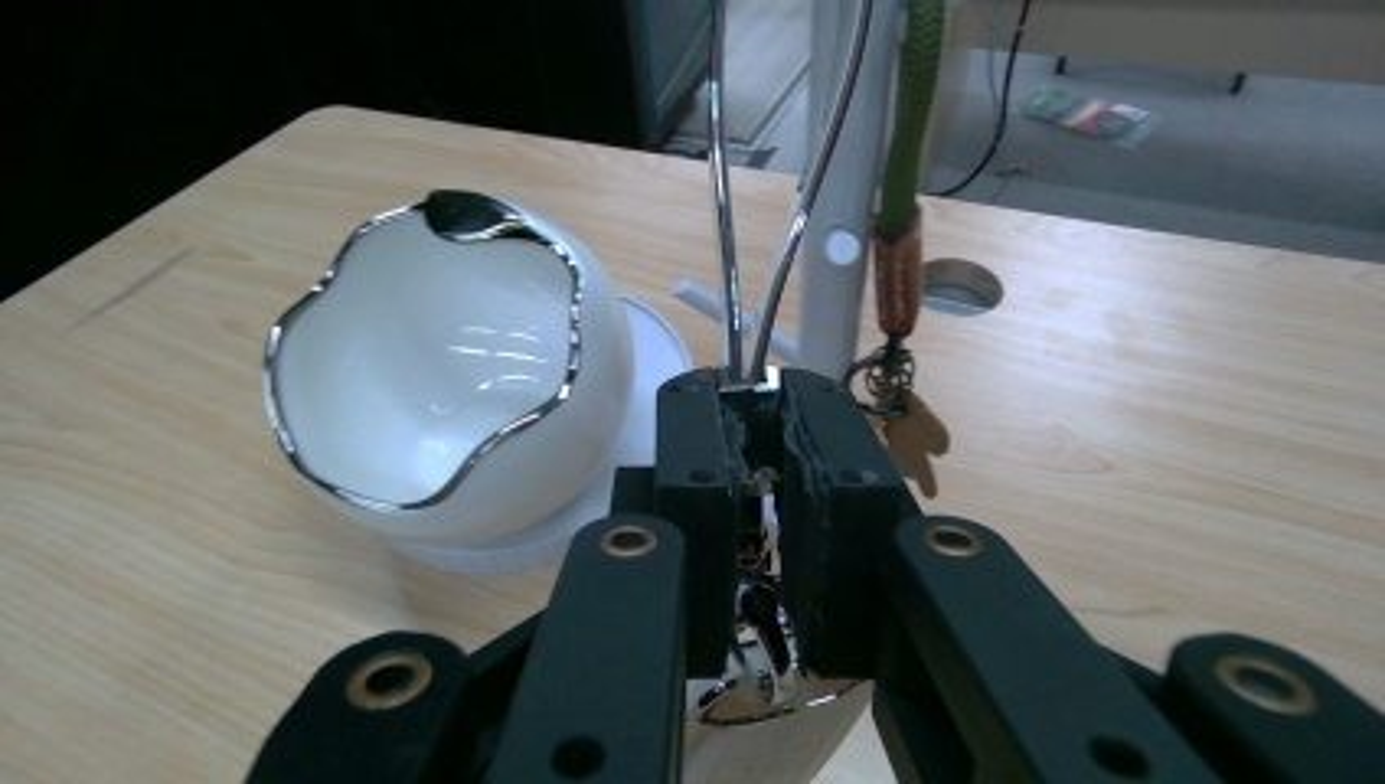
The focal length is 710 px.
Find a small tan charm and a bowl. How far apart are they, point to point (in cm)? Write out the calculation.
Small tan charm: at (909, 439), depth ≈ 24.6 cm
Bowl: at (432, 383), depth ≈ 31.2 cm
Gap across the image ≈ 19.0 cm
Depth gap = 31.2 − 24.6 = 6.6 cm
Straight-line distance = √(gap across the image² + depth gap²) = √(19.0² + 6.6²) = 20.1 cm
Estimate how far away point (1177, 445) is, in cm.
30.3
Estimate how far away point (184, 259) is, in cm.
46.6
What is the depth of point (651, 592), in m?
0.063
